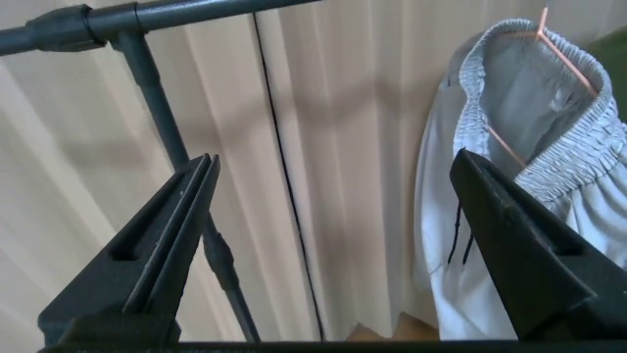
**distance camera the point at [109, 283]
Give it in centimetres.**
9.0cm

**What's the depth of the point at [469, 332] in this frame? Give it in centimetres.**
56.8cm

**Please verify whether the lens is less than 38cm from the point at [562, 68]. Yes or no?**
Yes

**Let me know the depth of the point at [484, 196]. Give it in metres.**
0.124m

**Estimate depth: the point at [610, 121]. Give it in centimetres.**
23.9cm

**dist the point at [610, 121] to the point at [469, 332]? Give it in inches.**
18.4in

